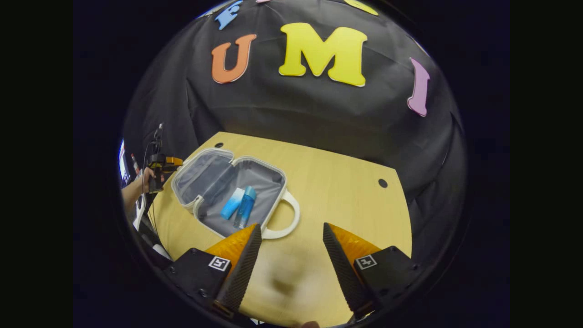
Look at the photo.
(1) Determine the distance from the spot at pixel [245, 254] to the spot at pixel [355, 218]. Use centimetres. Leave out the unit.
Solution: 42.2
(2) Determine the distance from the spot at pixel [349, 239] to the spot at pixel [325, 181]. Use centimetres. Leave out the unit.
Solution: 44.5
(3) Determine the distance from the spot at pixel [169, 191] to the spot at pixel [284, 227]. Use centimetres. Leave out the unit.
Solution: 50.3
